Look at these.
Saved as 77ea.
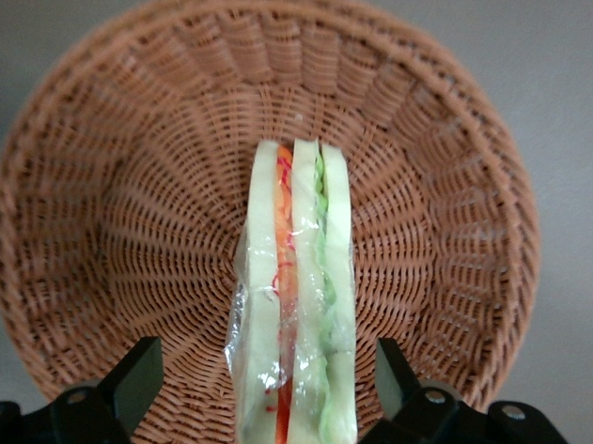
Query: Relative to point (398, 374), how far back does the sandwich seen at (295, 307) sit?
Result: 0.032 metres
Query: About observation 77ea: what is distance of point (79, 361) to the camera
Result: 0.228 metres
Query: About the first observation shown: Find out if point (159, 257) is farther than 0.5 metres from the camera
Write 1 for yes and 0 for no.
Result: 0
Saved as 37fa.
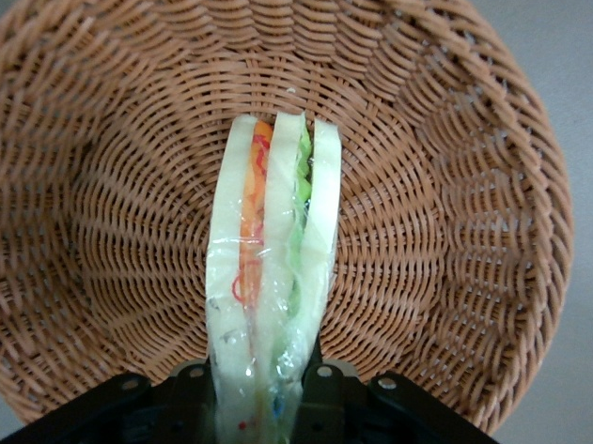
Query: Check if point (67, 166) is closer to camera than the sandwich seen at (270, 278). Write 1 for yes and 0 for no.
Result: 0
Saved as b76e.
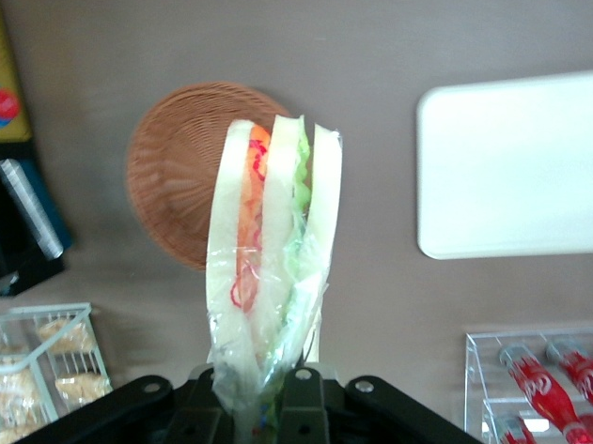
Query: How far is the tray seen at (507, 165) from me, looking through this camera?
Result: 0.550 metres
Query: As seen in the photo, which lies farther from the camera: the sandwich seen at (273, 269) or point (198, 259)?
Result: point (198, 259)
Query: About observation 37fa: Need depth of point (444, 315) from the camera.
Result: 0.205 metres
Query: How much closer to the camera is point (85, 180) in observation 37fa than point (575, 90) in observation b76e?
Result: 0.305 metres
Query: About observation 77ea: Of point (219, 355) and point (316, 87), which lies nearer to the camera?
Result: point (316, 87)
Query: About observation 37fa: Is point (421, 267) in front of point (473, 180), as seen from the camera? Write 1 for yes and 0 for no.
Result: 0
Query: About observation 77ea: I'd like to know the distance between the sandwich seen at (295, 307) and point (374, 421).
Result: 0.132 metres
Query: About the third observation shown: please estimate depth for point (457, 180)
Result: 0.563 metres
